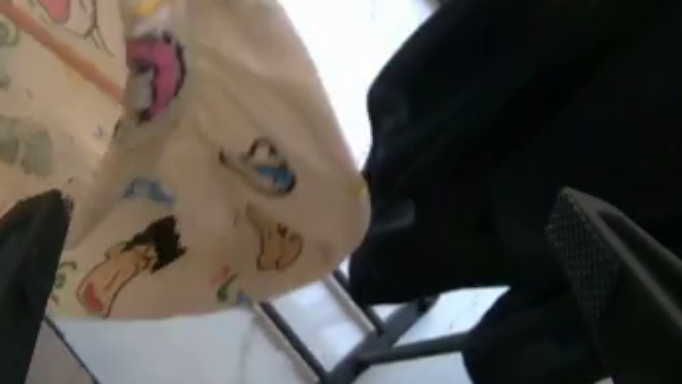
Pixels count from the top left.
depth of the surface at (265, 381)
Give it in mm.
roughly 1048 millimeters
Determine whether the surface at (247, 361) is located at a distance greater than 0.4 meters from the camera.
yes
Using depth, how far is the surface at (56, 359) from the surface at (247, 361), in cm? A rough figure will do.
roughly 38 centimeters
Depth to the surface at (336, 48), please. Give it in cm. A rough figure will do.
roughly 129 centimeters
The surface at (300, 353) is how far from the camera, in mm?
roughly 1084 millimeters
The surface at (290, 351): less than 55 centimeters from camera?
no
